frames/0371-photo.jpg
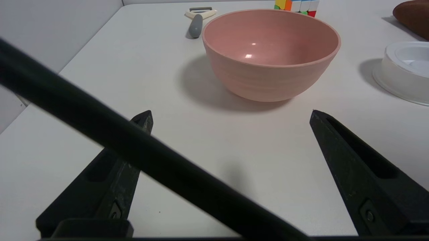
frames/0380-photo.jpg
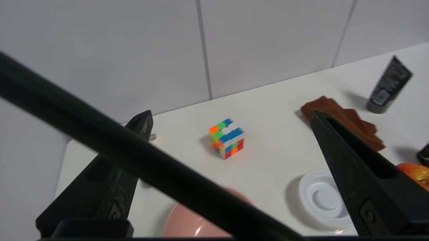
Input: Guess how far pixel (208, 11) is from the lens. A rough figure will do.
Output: It's 46 centimeters away.
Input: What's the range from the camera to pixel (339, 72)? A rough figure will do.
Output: 65 centimeters.
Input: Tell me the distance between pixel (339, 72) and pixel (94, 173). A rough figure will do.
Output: Roughly 73 centimeters in a straight line.
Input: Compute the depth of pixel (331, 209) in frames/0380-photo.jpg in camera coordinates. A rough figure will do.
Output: The camera is 37 centimeters from pixel (331, 209) in frames/0380-photo.jpg.
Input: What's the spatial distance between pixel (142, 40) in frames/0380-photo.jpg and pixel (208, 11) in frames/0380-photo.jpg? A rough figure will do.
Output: approx 15 centimeters
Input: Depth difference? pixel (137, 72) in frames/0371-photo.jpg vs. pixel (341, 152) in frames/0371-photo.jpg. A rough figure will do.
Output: Looks like 23 centimeters.
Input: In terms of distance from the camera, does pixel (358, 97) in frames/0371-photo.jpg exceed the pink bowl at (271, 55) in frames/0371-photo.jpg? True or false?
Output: false
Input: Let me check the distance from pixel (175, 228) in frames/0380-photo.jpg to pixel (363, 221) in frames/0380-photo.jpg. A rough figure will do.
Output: Around 32 centimeters.
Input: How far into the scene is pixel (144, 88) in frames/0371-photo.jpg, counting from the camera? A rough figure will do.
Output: It's roughly 30 centimeters from the lens.
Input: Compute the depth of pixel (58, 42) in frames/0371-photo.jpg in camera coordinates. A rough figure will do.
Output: Its depth is about 34 centimeters.
